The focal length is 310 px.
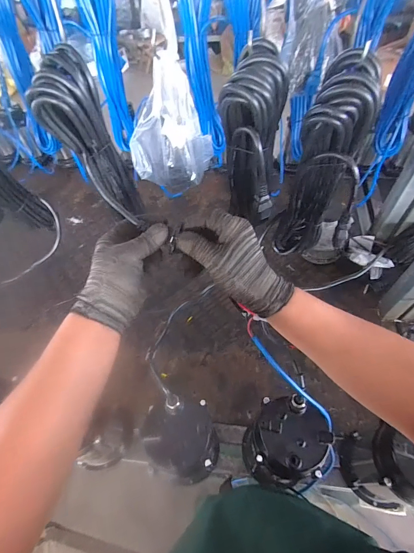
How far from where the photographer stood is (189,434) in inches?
19.43

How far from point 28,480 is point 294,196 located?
47.1cm

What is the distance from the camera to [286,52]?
0.600 metres

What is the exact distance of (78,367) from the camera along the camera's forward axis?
33.0cm

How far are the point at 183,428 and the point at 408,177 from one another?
0.787 meters

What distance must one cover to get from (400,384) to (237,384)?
50.0 cm

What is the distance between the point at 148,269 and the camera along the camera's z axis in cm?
91.3

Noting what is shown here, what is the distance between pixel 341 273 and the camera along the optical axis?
0.979 m

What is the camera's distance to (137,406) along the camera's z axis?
76.6 cm

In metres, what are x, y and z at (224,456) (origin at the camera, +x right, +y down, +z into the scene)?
(0.039, 0.408, 0.693)

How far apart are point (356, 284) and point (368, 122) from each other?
0.694 m

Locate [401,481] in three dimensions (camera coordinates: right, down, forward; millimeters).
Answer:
(296, 312, 466)

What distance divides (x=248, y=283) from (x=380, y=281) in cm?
70.6

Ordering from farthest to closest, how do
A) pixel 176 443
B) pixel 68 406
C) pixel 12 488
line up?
1. pixel 176 443
2. pixel 68 406
3. pixel 12 488

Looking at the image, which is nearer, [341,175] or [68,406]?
[68,406]

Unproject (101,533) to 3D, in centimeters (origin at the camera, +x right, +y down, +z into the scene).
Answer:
(-45.9, 111.4, 132.7)

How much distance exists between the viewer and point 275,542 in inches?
12.82

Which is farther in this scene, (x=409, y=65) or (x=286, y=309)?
(x=409, y=65)

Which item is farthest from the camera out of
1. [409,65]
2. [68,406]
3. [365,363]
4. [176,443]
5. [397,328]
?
[397,328]

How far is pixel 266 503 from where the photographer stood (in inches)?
16.52

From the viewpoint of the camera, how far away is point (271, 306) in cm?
36.8

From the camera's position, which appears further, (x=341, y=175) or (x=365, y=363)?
(x=341, y=175)

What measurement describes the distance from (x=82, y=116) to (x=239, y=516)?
0.530m
